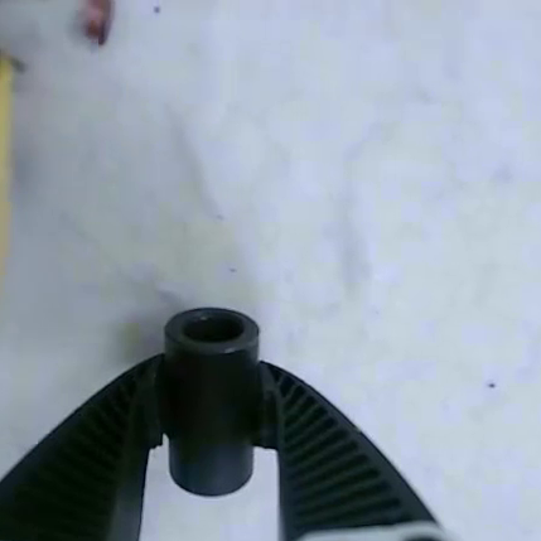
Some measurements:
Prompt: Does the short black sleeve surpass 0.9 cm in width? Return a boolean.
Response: true

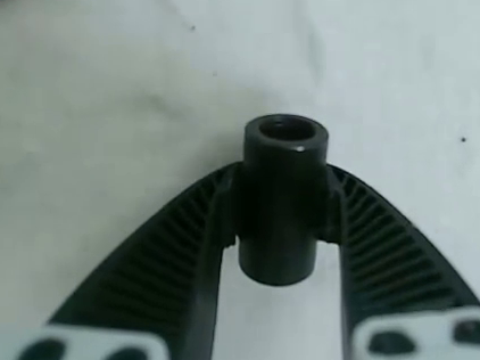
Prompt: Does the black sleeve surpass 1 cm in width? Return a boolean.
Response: true

